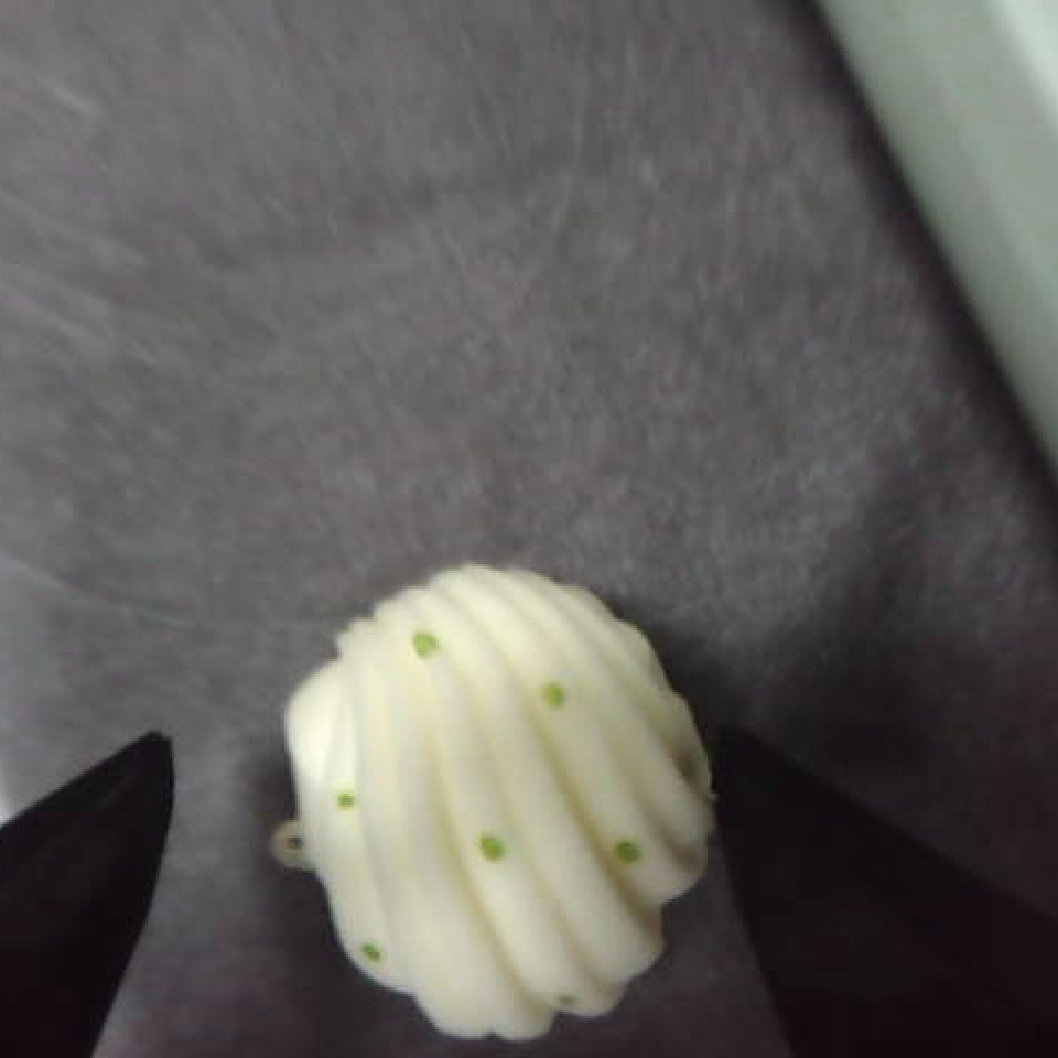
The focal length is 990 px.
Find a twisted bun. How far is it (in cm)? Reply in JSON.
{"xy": [492, 827], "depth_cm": 10.8}
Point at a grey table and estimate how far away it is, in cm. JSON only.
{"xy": [384, 331], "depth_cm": 15.6}
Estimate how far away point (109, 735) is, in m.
0.144
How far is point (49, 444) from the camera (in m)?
0.151
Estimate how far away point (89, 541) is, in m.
0.149
